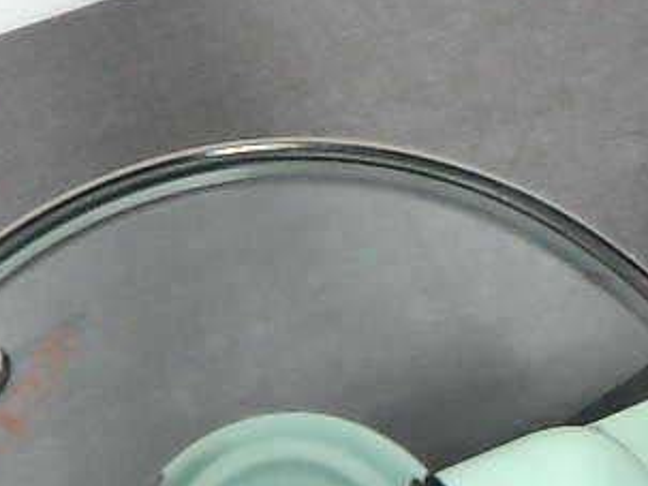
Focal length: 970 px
Estimate depth: point 569,412. Answer in centimeters. Just the number.
39.8
If I'm looking through this camera, how far away is point 257,180 in centimeters? Just the number.
17.6
Is it point 244,322 or point 65,245 that's closer to the camera?
point 65,245
Not the pixel distance, the real one: how far is point 244,322 from point 587,146 in centimeters? Just the number.
18.7
For the log: distance between point 569,412 and point 469,424 in centimeters? Just the number.
4.1
At what distance from the camera does point 430,255 appear in centimeters? Just the number.
42.5
How much distance lies between point 257,180 and point 430,255, point to point in centimeters? Just the number.
25.7
Is point 469,424 less than 90 cm away from where the picture was taken?
yep
